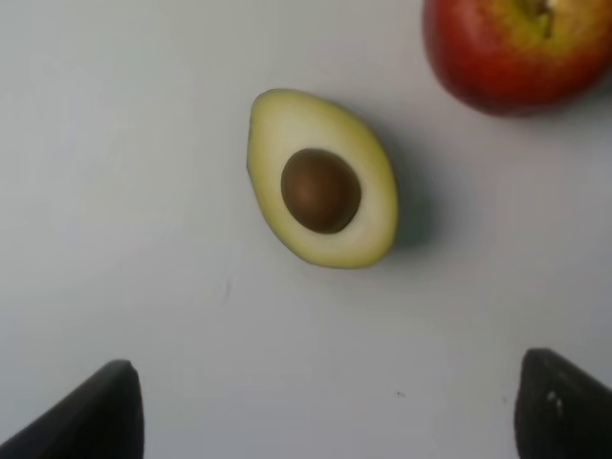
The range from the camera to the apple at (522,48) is 0.217 m.
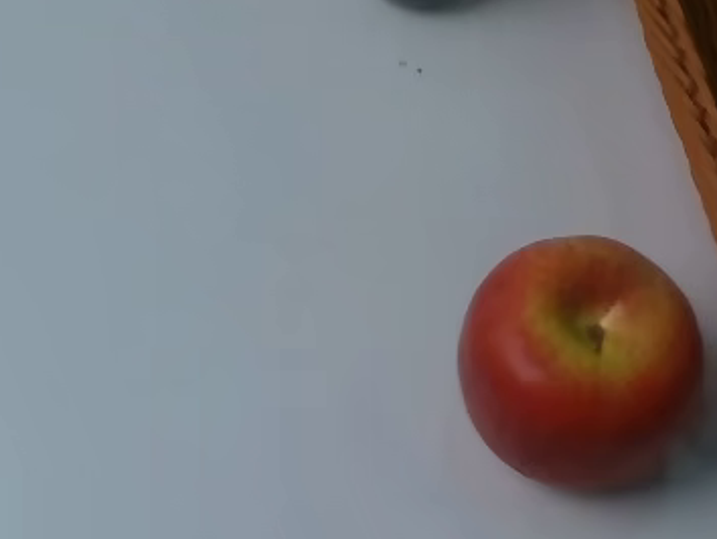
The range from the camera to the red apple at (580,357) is 0.379 m.
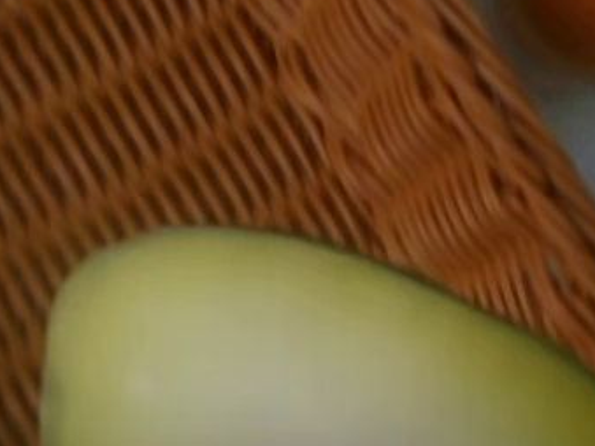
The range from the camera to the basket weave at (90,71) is 0.268 m.
